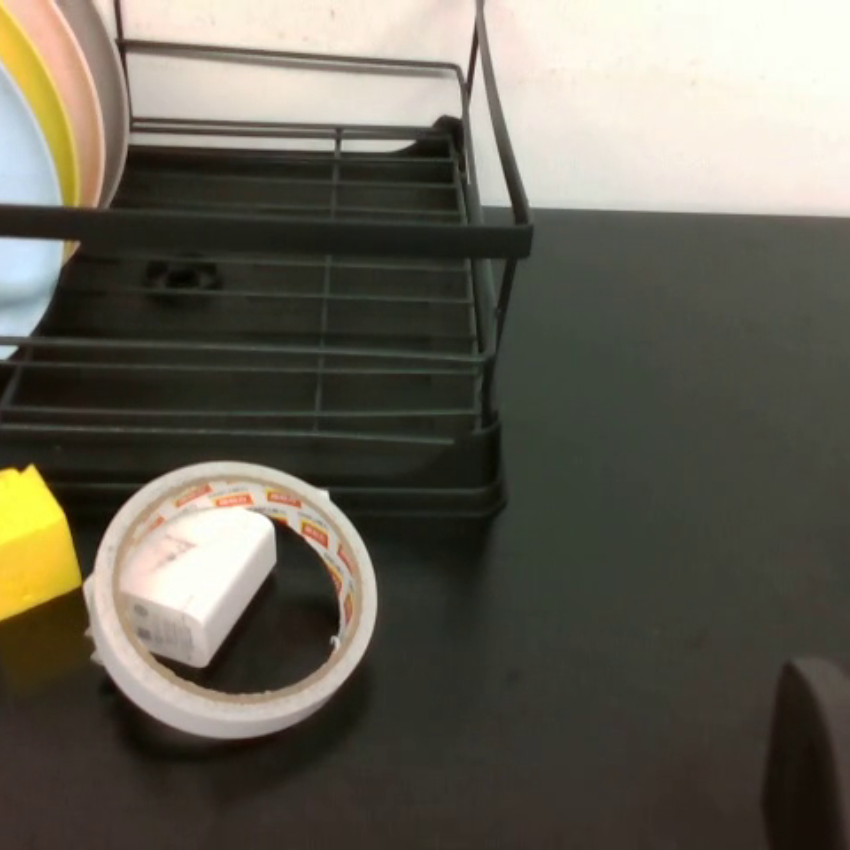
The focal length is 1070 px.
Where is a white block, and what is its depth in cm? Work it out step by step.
Pixel: (193, 587)
Endpoints: (142, 540), (245, 609)
Size in the image = sqrt((245 - 142)^2 + (609 - 540)^2) = 124 px
True size ≈ 4.3 cm
Depth = focal length * true size / size in the image = 1070 * 4.3 / 124 = 37.1 cm
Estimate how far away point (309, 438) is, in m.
0.46
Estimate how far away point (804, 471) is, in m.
0.49
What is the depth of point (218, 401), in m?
0.49
